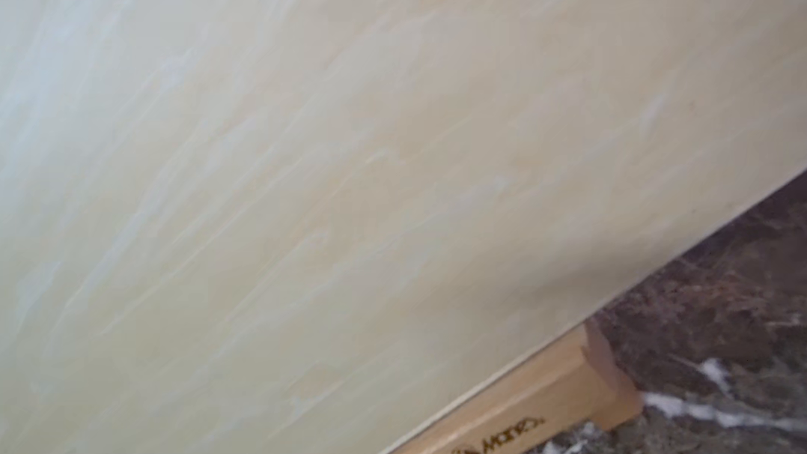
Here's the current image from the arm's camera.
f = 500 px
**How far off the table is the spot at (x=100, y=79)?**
It's 8.0 in up.

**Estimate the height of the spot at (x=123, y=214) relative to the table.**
It's 7.0 in up.

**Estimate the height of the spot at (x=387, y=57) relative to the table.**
It's 5.8 in up.

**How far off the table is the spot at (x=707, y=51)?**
It's 3.6 in up.

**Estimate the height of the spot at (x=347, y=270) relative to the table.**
It's 4.5 in up.

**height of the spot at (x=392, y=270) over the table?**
It's 4.1 in up.

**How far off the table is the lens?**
The camera is at 7.9 in.

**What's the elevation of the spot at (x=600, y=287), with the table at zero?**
It's 2.3 in up.

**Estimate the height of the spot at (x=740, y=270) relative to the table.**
It's 0.0 in up.

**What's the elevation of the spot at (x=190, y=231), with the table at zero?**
Its height is 6.2 in.

